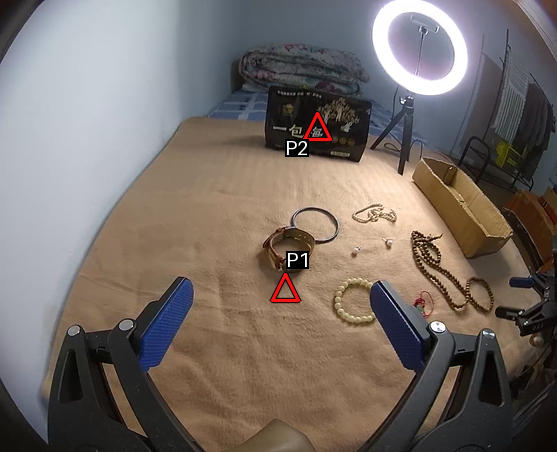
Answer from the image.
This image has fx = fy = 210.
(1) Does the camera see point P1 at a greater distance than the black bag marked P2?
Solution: Nope
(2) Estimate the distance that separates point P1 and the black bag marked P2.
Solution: 36.1 centimeters
